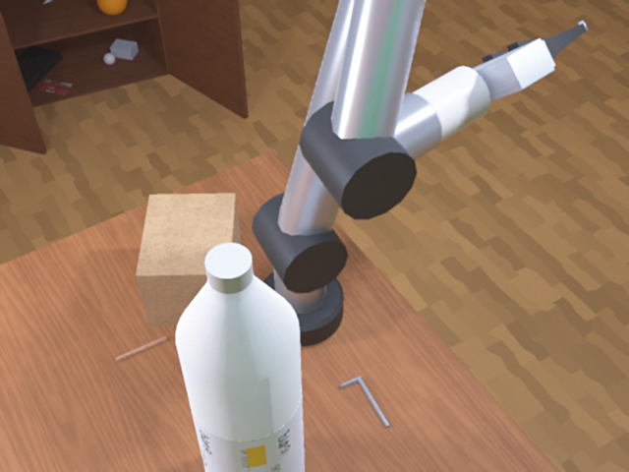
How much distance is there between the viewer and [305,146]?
670mm

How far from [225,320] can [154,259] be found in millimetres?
304

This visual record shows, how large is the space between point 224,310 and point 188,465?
29.0 centimetres

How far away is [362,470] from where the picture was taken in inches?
30.05

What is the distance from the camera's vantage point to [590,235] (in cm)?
204.0

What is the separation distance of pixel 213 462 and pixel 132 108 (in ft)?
6.128

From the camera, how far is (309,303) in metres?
0.831

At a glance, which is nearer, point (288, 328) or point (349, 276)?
point (288, 328)

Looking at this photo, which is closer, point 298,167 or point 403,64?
point 403,64

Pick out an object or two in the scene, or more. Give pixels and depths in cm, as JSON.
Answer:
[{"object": "box", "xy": [181, 250], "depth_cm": 83.3}]

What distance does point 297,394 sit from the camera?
0.620 metres

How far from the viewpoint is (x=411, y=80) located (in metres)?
2.467

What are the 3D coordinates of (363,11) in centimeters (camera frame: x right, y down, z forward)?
(3.6, -16.4, 60.0)

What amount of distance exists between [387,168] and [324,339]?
0.277 metres

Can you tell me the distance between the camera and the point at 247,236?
3.154 ft

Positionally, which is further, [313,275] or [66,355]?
[66,355]

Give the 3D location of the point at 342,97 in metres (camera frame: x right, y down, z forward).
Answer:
(0.022, -0.106, 0.631)

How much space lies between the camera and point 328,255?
0.772 meters
